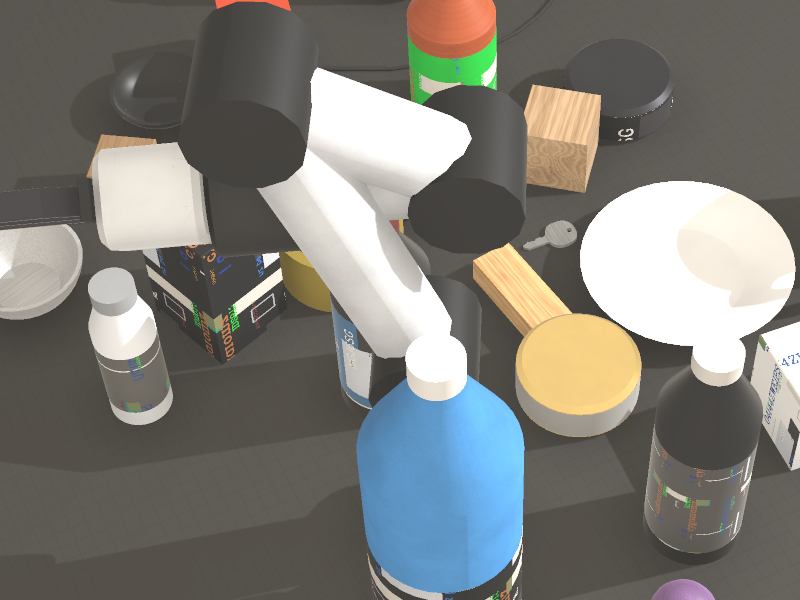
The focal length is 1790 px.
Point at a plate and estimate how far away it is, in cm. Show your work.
Position in the image: (687, 262)
Opposite edges: (583, 278), (790, 246)
Size in the image = √((790 − 583)² + (278 − 246)²) = 209 px
Physical size ≈ 15.2 cm
Distance = focal length × physical size / size in the image = 1790 × 15.2 / 209 = 130.2 cm
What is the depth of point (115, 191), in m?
0.92
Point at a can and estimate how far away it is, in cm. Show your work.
Position in the image: (577, 375)
Opposite edges: (515, 375), (640, 375)
Size in the image = 640 − 515 = 125 px
Physical size ≈ 8.4 cm
Distance = focal length × physical size / size in the image = 1790 × 8.4 / 125 = 120.3 cm
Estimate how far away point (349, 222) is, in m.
0.92
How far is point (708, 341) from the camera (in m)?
1.03
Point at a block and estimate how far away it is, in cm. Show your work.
Position in the image: (516, 288)
Opposite edges: (499, 307), (536, 274)
Size in the image = √((536 − 499)² + (307 − 274)²) = 50 px
Physical size ≈ 3.5 cm
Distance = focal length × physical size / size in the image = 1790 × 3.5 / 50 = 125.3 cm
